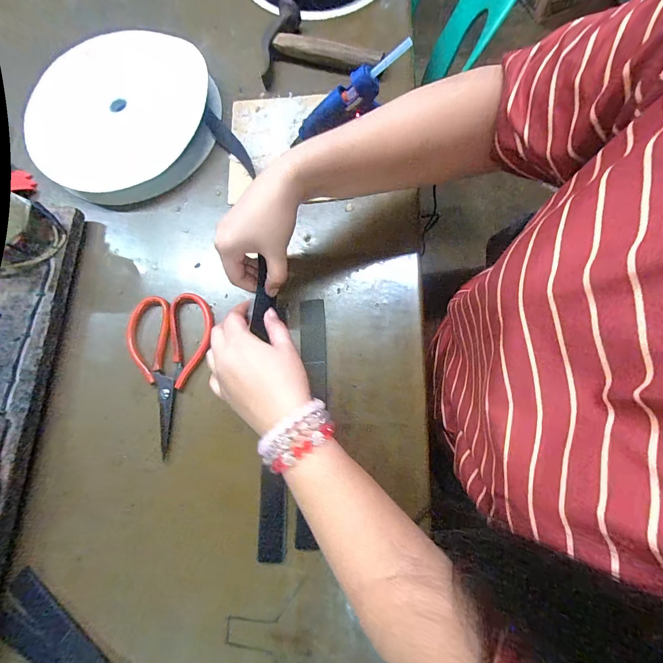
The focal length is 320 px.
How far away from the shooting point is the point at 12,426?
33.5cm

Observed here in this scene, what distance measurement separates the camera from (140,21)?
0.794 metres

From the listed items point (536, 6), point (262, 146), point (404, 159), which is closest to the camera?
point (404, 159)

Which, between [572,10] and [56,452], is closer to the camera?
[56,452]

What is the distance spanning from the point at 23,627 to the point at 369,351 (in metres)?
0.424

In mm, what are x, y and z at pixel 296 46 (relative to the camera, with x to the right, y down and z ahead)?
(-47, -382, 434)

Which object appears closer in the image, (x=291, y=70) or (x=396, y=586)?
(x=396, y=586)

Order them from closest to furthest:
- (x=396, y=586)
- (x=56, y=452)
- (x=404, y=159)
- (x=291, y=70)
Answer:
(x=396, y=586) < (x=404, y=159) < (x=56, y=452) < (x=291, y=70)

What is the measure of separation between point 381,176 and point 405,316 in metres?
0.147

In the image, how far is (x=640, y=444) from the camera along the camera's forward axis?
146 mm

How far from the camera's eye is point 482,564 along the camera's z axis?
0.248 m

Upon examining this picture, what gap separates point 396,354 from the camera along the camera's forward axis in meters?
0.358

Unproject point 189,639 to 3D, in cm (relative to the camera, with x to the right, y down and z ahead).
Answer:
(-13.1, 28.4, 29.8)

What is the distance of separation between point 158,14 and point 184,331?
36.00 inches

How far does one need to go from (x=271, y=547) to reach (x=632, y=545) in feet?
0.938

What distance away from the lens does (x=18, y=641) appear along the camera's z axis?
0.995ft

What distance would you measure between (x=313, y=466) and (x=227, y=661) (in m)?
0.232

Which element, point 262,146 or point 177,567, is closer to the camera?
point 177,567

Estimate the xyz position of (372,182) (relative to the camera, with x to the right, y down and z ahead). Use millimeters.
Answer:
(38, -140, 303)

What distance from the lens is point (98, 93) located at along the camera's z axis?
0.427 m

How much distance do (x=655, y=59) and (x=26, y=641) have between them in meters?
0.645

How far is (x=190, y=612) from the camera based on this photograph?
0.303m

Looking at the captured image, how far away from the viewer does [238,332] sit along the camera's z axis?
27.5 cm
